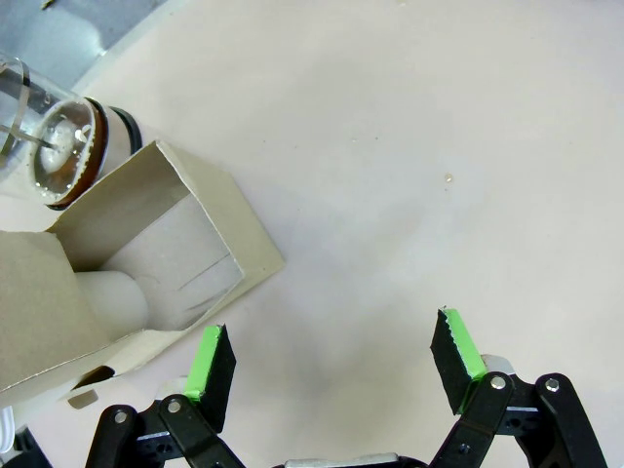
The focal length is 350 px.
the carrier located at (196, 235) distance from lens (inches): 10
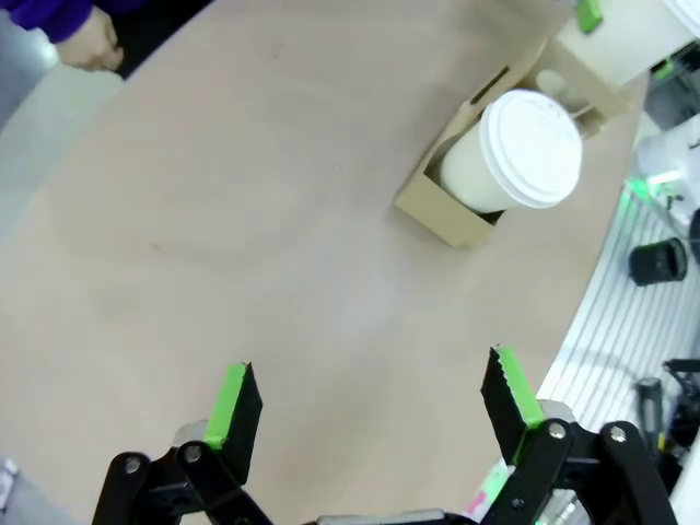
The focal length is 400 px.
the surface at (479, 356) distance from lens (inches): 16
